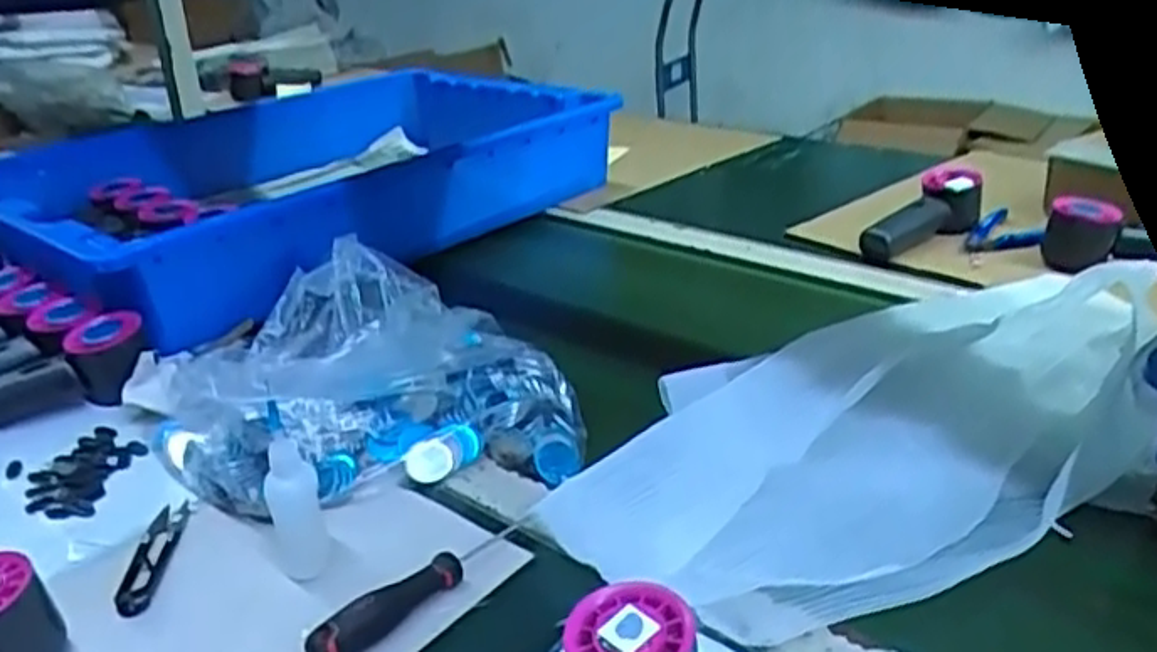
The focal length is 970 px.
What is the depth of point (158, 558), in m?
0.56
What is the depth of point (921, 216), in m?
0.92
